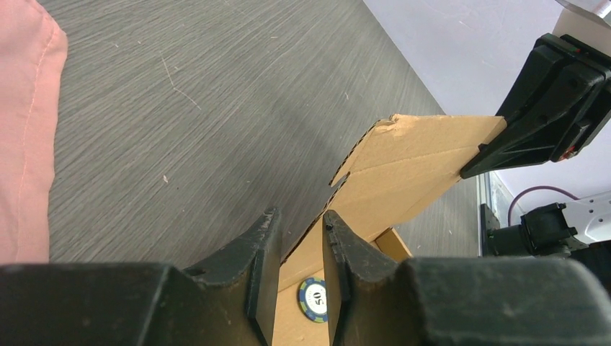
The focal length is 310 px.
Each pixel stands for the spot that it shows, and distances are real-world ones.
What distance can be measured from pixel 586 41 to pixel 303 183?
0.865 feet

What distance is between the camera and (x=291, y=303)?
0.894 ft

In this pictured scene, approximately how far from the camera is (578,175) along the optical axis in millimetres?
793

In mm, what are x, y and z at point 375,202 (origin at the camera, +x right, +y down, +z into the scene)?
(54, 21, 240)

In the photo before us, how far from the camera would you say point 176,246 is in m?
0.228

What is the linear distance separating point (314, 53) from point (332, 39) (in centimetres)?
7.8

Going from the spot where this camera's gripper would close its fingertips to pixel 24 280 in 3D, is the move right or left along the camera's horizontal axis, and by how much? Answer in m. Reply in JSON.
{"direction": "left", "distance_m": 0.027}

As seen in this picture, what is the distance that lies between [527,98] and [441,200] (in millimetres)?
338

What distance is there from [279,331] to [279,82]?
10.74 inches

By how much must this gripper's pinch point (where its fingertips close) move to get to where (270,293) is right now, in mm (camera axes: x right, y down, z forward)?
(-8, 19, -52)

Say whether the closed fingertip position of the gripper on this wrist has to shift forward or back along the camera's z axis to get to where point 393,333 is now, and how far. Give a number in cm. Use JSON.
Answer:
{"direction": "back", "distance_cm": 11.0}

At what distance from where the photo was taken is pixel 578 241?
517 millimetres

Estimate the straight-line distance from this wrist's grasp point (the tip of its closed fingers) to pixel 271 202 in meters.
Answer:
0.157

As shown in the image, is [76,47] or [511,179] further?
[511,179]

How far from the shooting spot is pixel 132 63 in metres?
0.259

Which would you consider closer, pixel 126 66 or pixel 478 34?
pixel 126 66

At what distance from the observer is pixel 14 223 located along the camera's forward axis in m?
0.163

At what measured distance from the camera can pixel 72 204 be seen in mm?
195

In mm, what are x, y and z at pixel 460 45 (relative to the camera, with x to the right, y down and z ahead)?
(347, -288, 689)

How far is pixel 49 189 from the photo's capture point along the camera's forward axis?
7.40 inches

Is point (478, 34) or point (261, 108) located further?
point (478, 34)

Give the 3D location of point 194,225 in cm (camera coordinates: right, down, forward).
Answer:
(-8.7, 3.9, 24.3)

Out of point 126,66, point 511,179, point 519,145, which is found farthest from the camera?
point 511,179

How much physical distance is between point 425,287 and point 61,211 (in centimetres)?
22.6

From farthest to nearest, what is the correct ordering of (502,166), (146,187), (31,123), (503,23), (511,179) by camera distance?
(511,179) > (503,23) > (502,166) > (146,187) > (31,123)

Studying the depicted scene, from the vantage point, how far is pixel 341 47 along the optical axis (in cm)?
52.9

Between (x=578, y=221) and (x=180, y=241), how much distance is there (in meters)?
0.618
